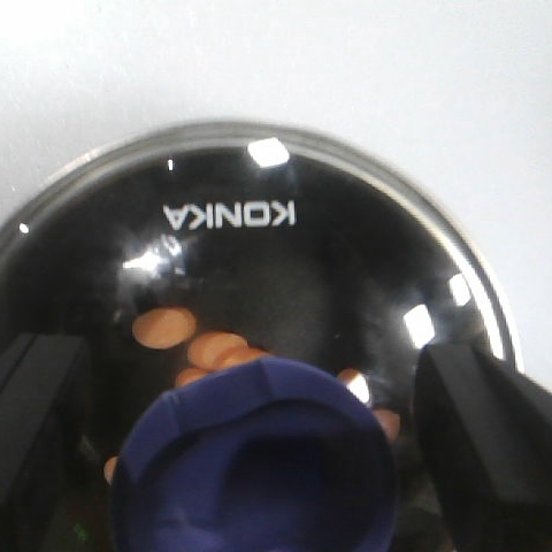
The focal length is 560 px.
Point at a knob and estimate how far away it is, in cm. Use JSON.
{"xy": [257, 459], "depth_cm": 8.9}
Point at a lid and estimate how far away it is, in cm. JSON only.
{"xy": [228, 252], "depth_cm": 23.4}
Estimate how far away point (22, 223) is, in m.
0.225
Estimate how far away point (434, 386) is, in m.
0.097
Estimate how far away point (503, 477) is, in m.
0.075
